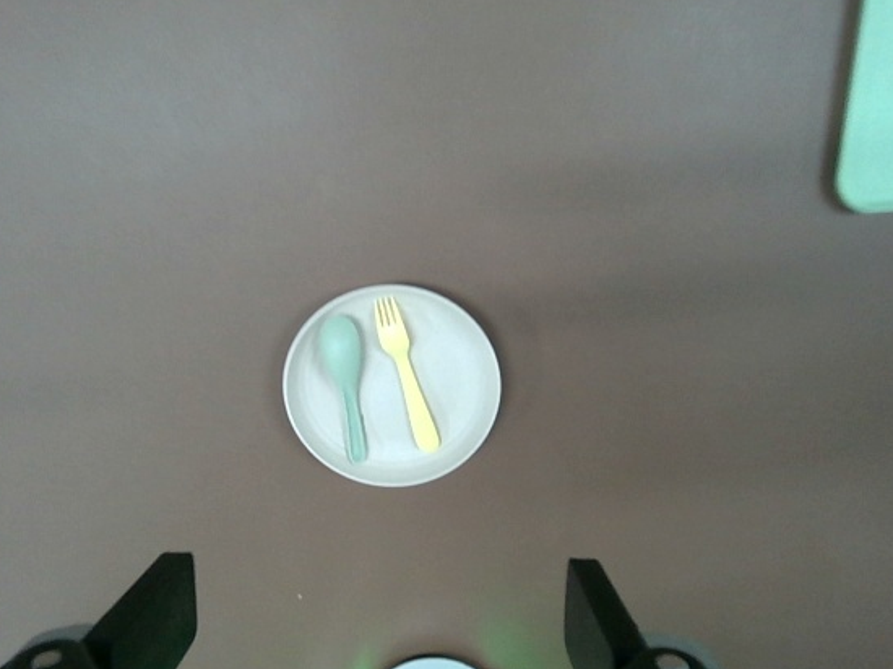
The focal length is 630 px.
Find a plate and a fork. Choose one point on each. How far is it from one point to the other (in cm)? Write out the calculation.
Plate: at (452, 349), depth ≈ 58.7 cm
Fork: at (393, 336), depth ≈ 57.0 cm
Offset in the image plane ≈ 5.5 cm
Depth offset = 58.7 - 57.0 = 1.7 cm
Straight-line distance = √(offset in the image plane² + depth offset²) = √(5.5² + 1.7²) = 5.8 cm
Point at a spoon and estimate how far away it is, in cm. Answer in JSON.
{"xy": [340, 333], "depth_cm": 56.3}
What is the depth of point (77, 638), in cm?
11.5
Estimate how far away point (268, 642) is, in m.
0.694
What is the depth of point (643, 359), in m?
0.596
